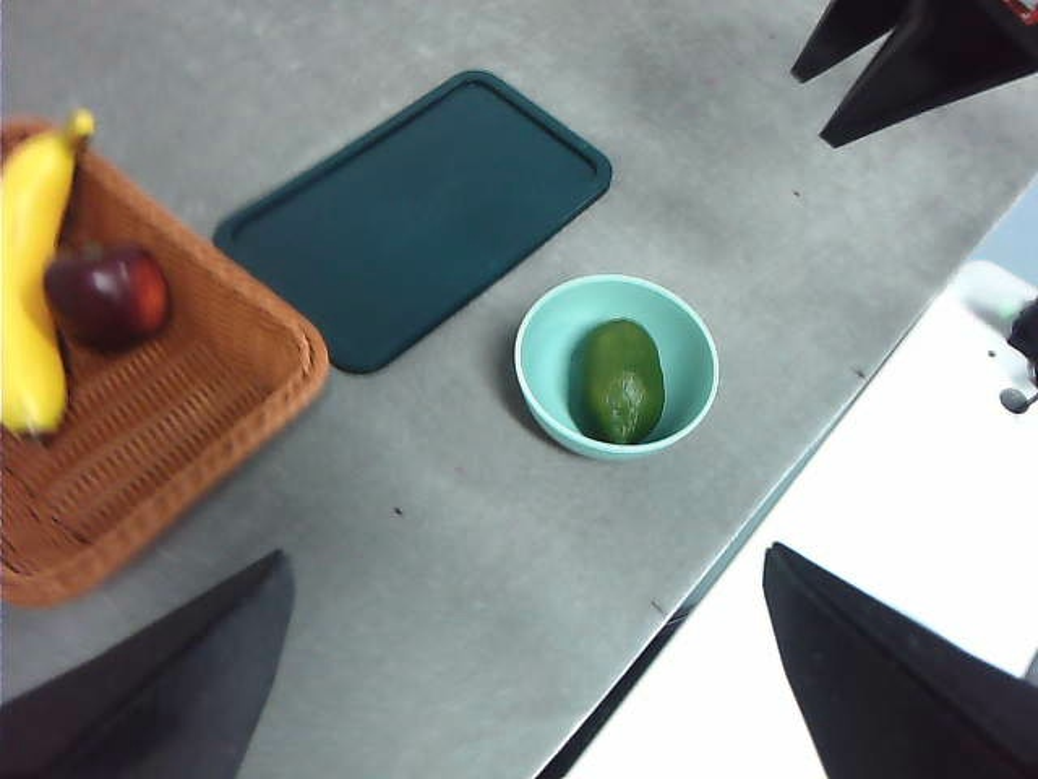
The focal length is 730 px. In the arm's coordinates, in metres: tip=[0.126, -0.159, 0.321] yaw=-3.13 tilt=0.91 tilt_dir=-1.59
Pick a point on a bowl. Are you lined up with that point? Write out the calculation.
Bowl: pixel (557, 335)
Going straight down, the gripper lands at: (514, 755)
Offset right in the picture ≈ 0.025 m
Offset up in the picture ≈ 0.237 m
Picture right, in the arm's axes = (cos(yaw), sin(yaw)) = (cos(-3.13), sin(-3.13)) = (-1.000, -0.012)
Picture up, in the arm's axes = (-sin(yaw), cos(yaw)) = (0.012, -1.000)
Move = offset right × picture right + offset up × picture up = 0.025 × (-1.000, -0.012) + 0.237 × (0.012, -1.000) = (-0.022, -0.237) m
Goal = tip + move = (0.126, -0.159) + (-0.022, -0.237) = (0.104, -0.396) m
Distance to move = √((-0.022)² + (-0.237)²) = 0.238 m
Lined up (within 0.02 m)? 0.238 ≥ 0.02, so no
